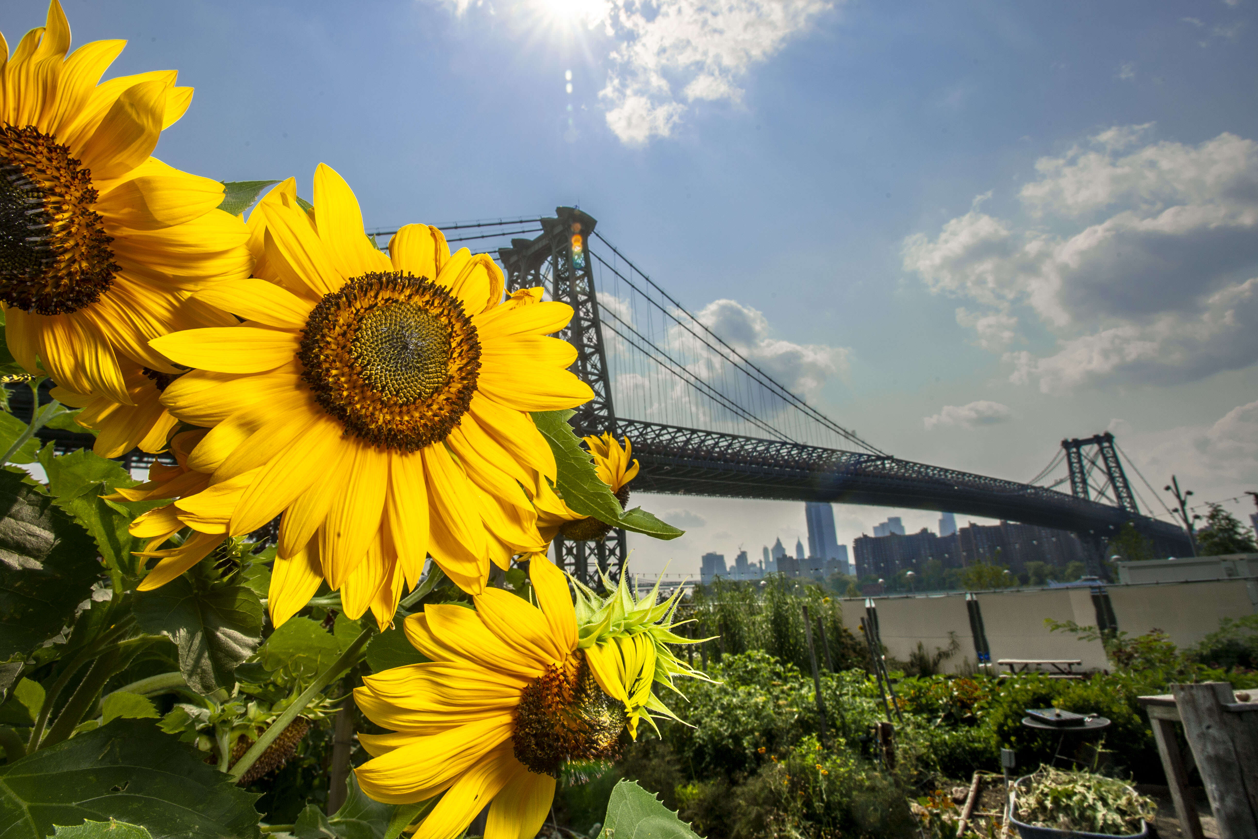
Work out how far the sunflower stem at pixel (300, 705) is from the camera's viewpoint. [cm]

36.8 cm

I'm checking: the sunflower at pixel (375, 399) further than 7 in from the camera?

yes

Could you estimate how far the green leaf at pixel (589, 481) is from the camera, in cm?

34.8 cm

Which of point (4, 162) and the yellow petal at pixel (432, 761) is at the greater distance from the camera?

the yellow petal at pixel (432, 761)

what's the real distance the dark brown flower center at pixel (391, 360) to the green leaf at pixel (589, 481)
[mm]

100 mm

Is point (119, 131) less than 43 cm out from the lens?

yes

